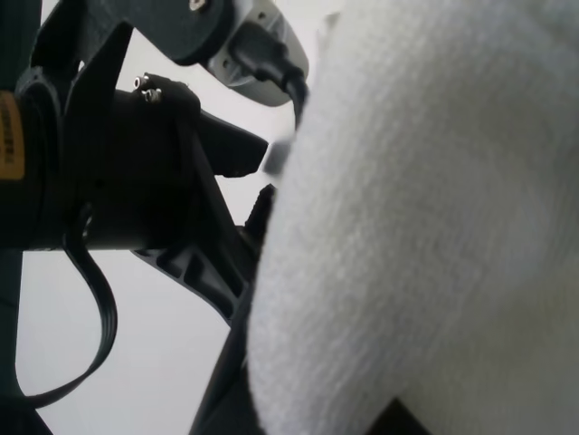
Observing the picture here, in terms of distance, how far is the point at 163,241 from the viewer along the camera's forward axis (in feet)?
0.715

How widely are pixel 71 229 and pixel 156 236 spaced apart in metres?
0.034

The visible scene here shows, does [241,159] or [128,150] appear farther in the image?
[241,159]

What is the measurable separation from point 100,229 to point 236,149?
3.71 inches

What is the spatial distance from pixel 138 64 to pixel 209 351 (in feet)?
0.744

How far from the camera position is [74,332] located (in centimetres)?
52.4

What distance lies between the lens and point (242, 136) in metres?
0.275

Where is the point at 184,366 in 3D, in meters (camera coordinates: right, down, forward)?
(-0.073, 0.102, 0.386)

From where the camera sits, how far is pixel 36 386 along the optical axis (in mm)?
605

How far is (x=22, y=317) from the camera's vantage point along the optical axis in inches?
25.04

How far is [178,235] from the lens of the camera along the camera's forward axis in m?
0.219

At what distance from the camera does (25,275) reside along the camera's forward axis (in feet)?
2.048

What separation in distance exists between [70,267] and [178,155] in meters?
0.365

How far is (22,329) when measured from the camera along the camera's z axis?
63.7 cm

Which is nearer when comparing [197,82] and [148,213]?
[148,213]

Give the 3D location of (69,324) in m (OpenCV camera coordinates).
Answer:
(-0.212, 0.100, 0.533)
